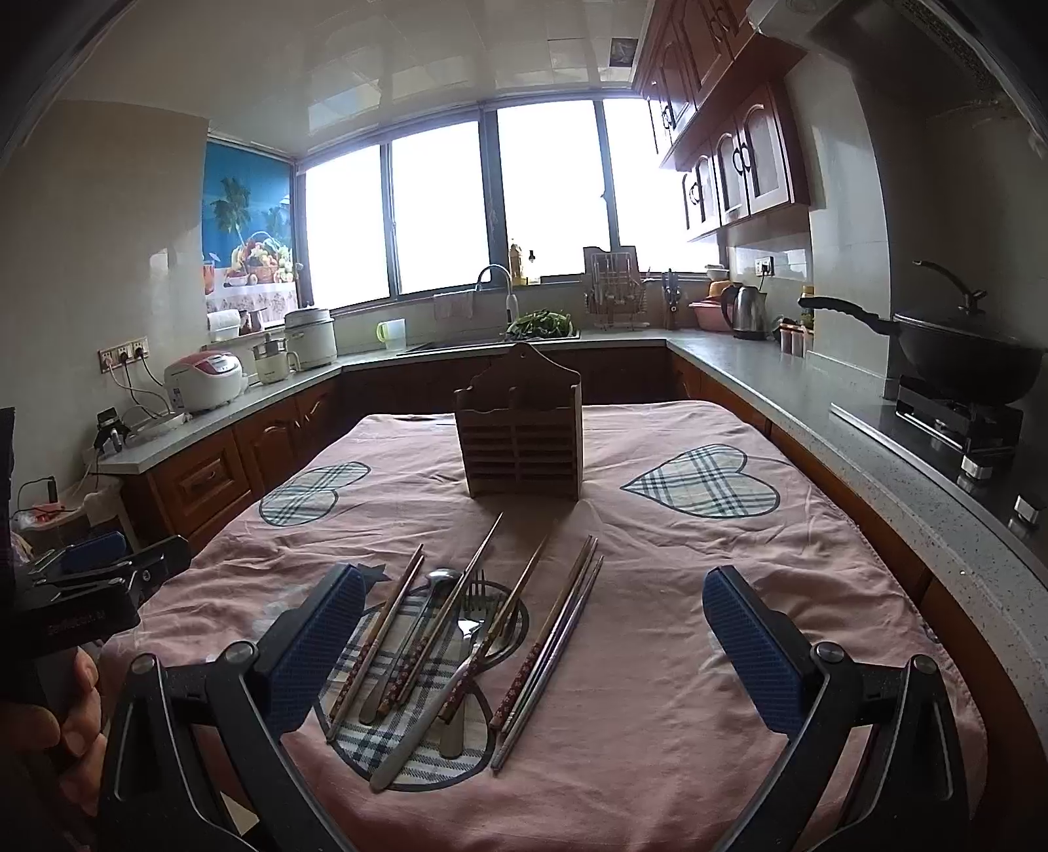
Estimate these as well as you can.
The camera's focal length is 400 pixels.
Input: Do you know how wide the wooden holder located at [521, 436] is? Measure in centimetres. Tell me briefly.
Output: Somewhere near 15.1 centimeters.
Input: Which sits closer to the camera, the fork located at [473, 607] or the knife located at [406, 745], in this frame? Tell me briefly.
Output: Closer: the knife
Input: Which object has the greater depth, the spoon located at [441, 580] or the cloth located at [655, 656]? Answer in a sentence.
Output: I'd go with the spoon.
